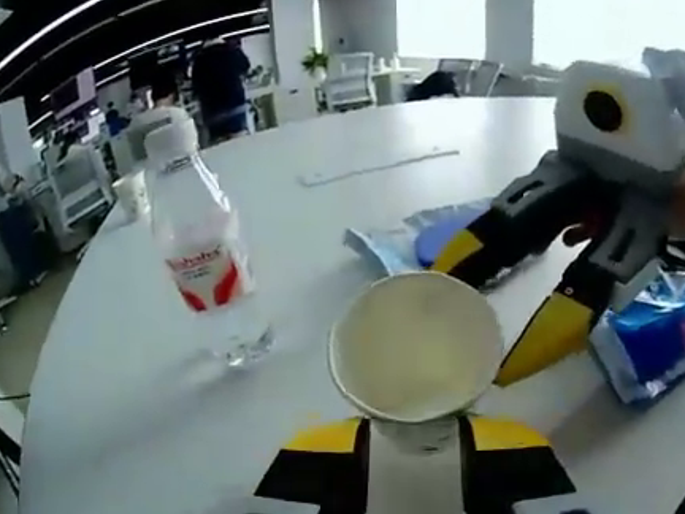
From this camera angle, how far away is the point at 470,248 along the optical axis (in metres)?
0.166

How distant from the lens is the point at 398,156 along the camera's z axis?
59.6 centimetres

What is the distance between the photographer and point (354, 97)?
10.262 feet

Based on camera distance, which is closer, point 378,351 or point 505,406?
point 378,351

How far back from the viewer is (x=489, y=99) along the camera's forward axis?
3.730 ft

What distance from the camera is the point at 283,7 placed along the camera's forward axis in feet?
14.413

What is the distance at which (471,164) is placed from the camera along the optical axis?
1.739 feet

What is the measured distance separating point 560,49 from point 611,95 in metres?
2.875

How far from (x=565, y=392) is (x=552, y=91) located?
2.478m

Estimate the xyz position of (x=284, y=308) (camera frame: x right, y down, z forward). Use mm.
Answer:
(-52, 45, 294)

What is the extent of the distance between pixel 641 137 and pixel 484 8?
11.539ft

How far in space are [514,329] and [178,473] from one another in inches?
10.63

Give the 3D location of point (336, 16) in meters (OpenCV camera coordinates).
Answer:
(-0.315, -4.295, 4.911)

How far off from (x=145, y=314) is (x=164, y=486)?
0.663 ft

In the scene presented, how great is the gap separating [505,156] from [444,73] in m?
2.293

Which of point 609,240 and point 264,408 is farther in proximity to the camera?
point 264,408

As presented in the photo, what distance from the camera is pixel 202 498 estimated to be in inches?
6.20

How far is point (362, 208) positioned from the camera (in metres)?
0.433

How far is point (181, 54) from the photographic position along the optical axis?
2.498 meters

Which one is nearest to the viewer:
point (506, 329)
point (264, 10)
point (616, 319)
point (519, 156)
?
point (616, 319)

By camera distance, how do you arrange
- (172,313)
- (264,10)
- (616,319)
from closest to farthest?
(616,319)
(172,313)
(264,10)

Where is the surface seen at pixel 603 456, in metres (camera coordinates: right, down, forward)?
(0.151, 0.120, 0.128)
